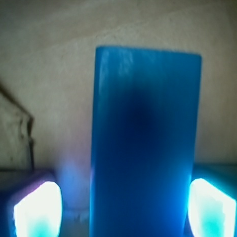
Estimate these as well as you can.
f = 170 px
How far is pixel [205, 59] from me, looking through this camera?
Approx. 72 millimetres

How far apart are pixel [52, 14] and pixel [205, 59] in real space, point to point?
Approx. 71 millimetres

From the camera, how far is pixel [52, 14]?
Approx. 73 millimetres

What's the 3D distance pixel [233, 138] to pixel [206, 37]?
Approx. 47 millimetres

Depth reading at pixel [106, 7]?
Approx. 72 millimetres

Range to pixel [78, 61]?
Approx. 74 millimetres

Tell me how far into the scene pixel [233, 138] sits, measured from the camera.
Approx. 73 millimetres

Depth to pixel [206, 37], please.
Approx. 72 millimetres

